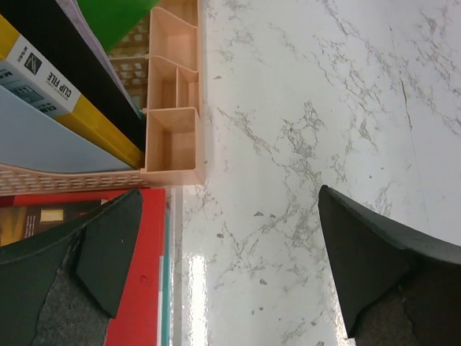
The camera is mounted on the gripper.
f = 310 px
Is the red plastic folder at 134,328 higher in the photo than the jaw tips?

No

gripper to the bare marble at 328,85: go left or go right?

Right

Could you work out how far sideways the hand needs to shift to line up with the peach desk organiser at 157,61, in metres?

Left by 0.10 metres

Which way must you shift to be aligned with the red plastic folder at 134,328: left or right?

Left

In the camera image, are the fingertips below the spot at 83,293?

No

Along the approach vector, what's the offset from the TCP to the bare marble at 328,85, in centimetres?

32 centimetres

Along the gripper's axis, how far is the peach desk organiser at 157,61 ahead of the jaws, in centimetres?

29 centimetres

